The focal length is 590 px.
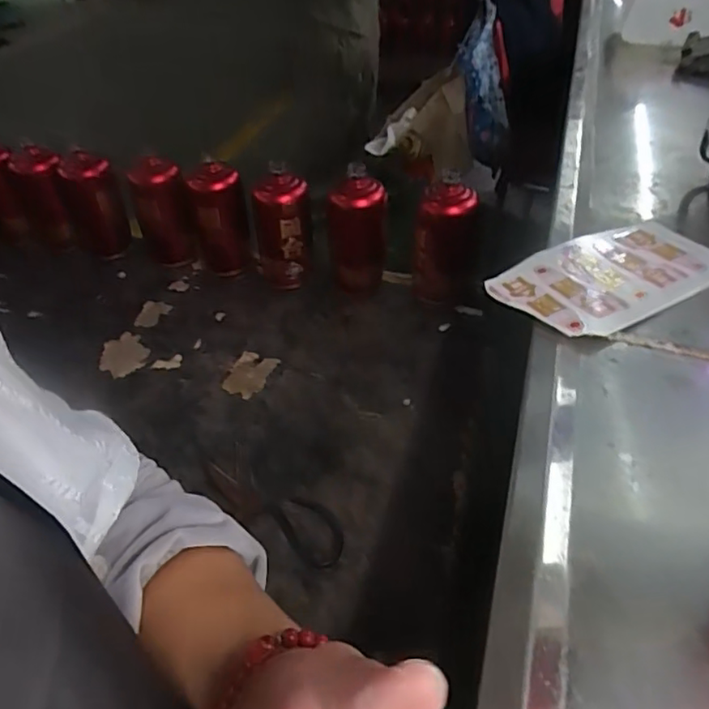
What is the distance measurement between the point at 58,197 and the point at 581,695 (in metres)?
1.00

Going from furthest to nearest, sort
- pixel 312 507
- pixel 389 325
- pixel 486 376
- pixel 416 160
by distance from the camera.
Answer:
1. pixel 416 160
2. pixel 389 325
3. pixel 486 376
4. pixel 312 507

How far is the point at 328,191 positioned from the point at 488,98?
701mm

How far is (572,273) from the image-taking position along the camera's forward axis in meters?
0.62

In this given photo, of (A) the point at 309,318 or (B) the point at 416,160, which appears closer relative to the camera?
(A) the point at 309,318

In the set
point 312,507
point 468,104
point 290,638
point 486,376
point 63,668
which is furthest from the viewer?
point 468,104

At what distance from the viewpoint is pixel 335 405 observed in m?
0.73

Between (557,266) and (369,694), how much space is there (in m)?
0.54

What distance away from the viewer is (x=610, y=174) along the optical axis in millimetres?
803

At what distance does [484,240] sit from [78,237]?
3.243 feet

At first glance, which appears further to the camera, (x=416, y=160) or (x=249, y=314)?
(x=416, y=160)

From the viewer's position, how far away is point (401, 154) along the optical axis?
140.9 centimetres

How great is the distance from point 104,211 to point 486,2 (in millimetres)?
876

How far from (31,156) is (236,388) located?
54.2 cm

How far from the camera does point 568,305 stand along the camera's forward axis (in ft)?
1.86

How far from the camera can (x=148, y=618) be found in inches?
11.10

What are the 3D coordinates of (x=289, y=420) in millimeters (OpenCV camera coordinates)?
(-79, 80, 708)

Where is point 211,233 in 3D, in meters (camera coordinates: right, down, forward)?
(-0.226, -0.191, 0.929)

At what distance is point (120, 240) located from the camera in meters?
0.99

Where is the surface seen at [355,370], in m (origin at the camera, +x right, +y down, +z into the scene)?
(0.001, 0.022, 0.777)

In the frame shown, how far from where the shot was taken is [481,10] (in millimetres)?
1253

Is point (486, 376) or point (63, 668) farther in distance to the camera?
point (486, 376)

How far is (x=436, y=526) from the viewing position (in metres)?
0.59
